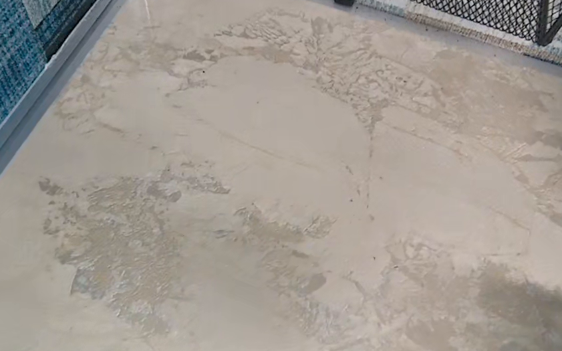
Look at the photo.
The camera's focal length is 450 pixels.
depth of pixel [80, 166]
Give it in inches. 13.5 in
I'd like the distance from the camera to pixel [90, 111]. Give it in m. 0.370 m
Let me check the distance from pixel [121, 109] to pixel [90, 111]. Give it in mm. 24 mm
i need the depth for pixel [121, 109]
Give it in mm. 374 mm
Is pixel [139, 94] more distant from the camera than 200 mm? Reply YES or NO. YES
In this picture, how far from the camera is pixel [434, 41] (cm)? 45.8 cm
